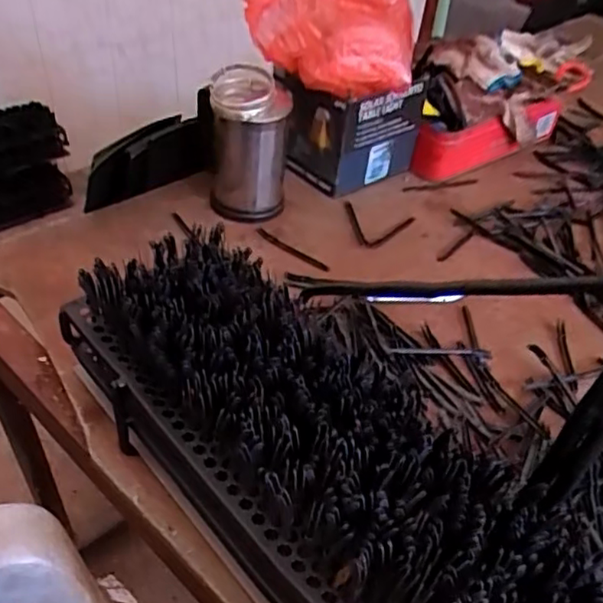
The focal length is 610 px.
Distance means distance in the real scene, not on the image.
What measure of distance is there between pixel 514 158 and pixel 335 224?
0.948ft

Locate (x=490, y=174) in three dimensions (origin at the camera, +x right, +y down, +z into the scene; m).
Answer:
(0.230, -0.145, 0.853)

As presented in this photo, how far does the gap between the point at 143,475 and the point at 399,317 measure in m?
0.29

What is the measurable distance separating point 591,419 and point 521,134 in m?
0.63

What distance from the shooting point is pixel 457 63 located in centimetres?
88.4

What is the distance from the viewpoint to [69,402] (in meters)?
0.49

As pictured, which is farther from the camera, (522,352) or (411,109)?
(411,109)

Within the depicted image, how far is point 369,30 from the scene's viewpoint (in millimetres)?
723

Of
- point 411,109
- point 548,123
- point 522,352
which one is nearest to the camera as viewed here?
point 522,352

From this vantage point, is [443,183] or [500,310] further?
[443,183]

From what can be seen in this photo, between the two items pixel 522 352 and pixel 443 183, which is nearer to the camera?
pixel 522 352

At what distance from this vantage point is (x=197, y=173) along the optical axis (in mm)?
763

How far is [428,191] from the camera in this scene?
81.6 centimetres

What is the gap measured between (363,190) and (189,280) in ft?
1.35

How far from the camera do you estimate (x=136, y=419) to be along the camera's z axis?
1.325ft

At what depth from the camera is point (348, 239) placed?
72.0cm

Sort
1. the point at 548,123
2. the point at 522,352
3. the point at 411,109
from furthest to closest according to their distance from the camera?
the point at 548,123 > the point at 411,109 > the point at 522,352

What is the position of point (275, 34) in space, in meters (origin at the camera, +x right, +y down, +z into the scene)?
(-0.033, -0.261, 0.713)

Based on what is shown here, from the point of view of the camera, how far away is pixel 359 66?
2.381ft

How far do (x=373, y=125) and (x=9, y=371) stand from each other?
0.47 meters

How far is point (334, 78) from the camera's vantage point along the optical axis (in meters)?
0.71

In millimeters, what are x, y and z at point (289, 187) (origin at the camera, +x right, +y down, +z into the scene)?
(-19, -122, 769)

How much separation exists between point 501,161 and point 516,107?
0.202ft
